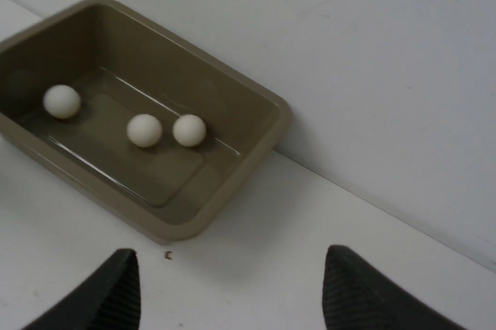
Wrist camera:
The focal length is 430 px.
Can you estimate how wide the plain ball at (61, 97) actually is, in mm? Approximately 41 mm.
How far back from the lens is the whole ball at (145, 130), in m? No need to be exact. It's roughly 0.50 m from the lens.
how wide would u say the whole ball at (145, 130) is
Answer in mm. roughly 41 mm
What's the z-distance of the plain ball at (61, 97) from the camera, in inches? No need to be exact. Estimated at 20 in.
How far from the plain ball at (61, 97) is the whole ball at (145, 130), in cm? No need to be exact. ~10 cm
